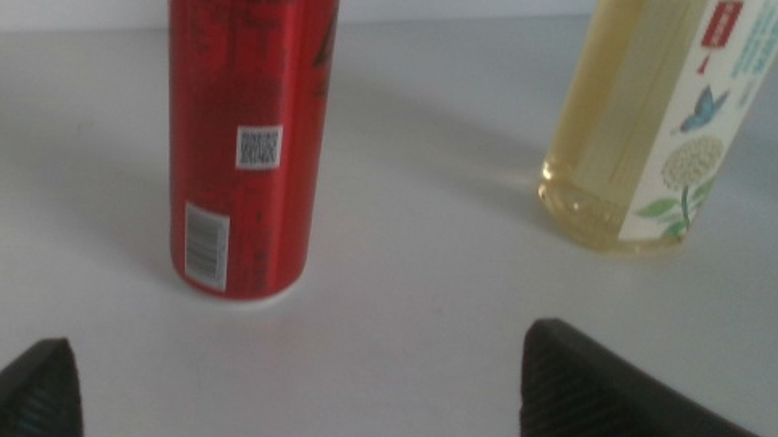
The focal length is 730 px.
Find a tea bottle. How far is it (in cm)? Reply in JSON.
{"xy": [675, 84], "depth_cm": 29.1}
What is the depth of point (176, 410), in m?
0.242
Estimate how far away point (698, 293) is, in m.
0.321
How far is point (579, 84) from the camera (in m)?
0.334
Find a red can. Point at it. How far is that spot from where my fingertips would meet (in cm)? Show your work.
Where the fingertips would meet: pixel (312, 373), depth ≈ 11.9 cm
Red can: pixel (248, 98), depth ≈ 22.3 cm
Ahead = object depth - fingertip depth = 22.3 - 11.9 = 10.4 cm
Right of the fingertips ≈ -1.6 cm
Down from the fingertips ≈ -6.0 cm
Total distance = sqrt(ahead^2 + right^2 + down^2) = sqrt(10.4^2 + (-1.6)^2 + (-6.0)^2) = 12.1 cm
